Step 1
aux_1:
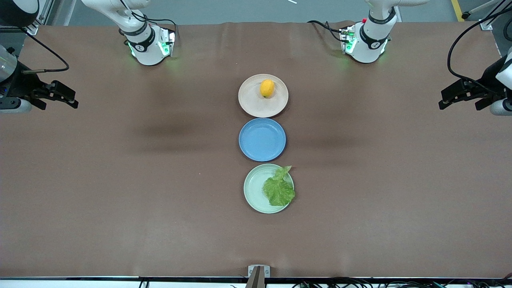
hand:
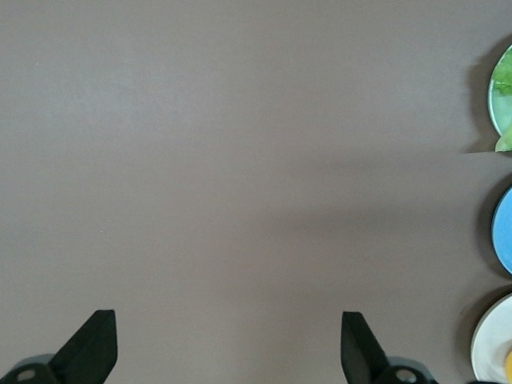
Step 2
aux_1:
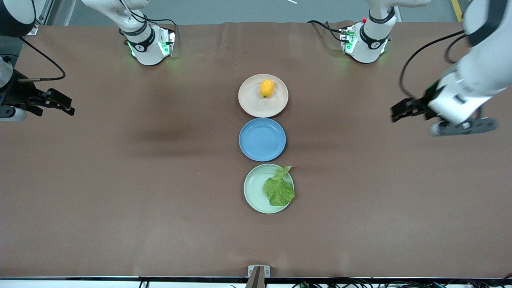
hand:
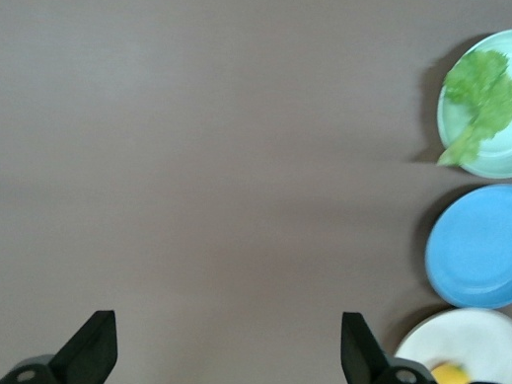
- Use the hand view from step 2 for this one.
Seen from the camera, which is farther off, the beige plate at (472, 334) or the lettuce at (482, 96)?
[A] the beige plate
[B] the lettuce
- A
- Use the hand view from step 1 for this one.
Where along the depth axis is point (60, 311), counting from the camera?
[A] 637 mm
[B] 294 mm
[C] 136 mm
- A
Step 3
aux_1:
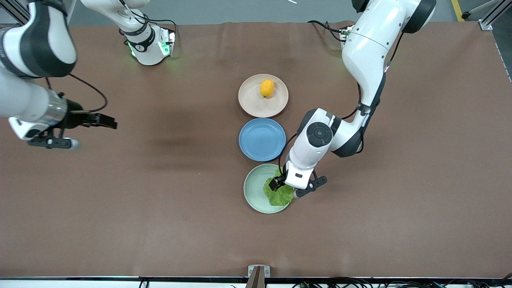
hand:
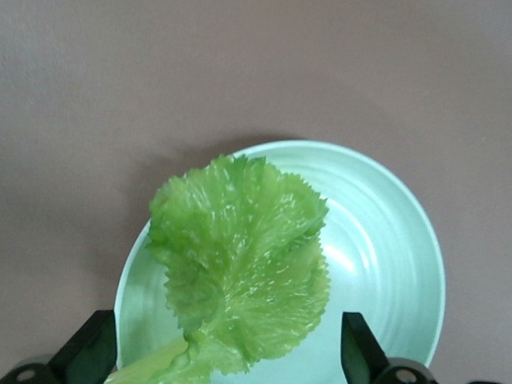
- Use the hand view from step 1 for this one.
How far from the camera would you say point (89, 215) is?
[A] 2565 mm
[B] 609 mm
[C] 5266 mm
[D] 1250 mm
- B
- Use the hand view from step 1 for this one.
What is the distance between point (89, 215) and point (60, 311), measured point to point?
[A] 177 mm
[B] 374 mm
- A
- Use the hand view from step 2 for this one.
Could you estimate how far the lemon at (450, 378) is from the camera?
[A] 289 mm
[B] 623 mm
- B
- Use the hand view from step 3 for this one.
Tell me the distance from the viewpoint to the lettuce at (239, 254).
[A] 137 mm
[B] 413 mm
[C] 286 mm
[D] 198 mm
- D
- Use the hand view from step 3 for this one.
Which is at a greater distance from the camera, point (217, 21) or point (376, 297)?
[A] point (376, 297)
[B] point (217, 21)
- A
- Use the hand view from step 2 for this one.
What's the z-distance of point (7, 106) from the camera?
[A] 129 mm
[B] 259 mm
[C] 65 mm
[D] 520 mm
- D
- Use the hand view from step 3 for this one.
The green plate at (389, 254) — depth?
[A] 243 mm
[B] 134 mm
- A
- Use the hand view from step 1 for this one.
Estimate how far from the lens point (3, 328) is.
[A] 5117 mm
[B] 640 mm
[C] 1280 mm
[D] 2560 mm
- B
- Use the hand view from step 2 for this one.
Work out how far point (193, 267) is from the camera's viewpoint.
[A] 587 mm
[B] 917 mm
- A
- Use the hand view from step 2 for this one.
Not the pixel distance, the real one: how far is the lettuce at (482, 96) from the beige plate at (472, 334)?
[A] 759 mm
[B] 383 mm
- B
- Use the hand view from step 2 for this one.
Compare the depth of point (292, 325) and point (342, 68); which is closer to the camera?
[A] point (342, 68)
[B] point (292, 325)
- A
